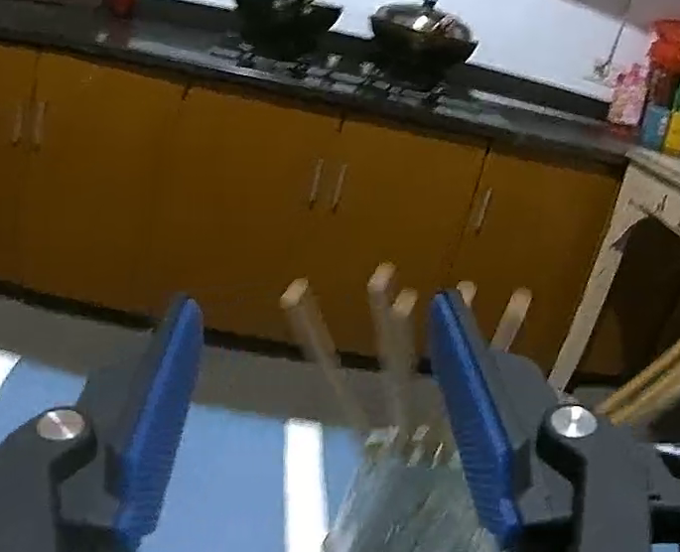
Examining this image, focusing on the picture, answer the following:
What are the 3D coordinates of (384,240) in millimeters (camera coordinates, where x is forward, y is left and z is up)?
(1561, -114, 89)

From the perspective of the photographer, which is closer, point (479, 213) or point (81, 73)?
point (81, 73)

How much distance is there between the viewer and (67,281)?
1.542 metres

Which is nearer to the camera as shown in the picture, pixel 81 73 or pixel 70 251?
pixel 81 73

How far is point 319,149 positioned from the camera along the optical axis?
4.717 ft

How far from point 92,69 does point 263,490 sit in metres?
1.192

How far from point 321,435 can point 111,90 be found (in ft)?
3.678

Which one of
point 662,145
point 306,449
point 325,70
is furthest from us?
point 662,145

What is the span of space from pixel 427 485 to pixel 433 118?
48.70 inches

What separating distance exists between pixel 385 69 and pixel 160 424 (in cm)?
167.8

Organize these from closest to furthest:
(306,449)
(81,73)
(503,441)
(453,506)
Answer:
(503,441) → (453,506) → (306,449) → (81,73)

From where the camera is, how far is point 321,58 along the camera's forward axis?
1.584 metres

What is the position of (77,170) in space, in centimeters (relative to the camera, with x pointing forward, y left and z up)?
(140.1, 65.1, 24.5)

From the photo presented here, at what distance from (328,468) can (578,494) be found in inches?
16.55

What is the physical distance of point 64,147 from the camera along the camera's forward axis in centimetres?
137.1

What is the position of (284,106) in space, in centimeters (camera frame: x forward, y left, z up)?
(138.3, 13.0, 39.3)

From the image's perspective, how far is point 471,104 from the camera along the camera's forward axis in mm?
1647

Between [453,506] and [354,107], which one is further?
[354,107]

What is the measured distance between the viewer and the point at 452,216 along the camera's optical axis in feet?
5.081

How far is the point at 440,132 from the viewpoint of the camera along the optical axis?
1.448 metres

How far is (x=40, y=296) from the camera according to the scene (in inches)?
62.26

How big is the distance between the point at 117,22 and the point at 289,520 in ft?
5.127

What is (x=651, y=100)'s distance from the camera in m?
1.909
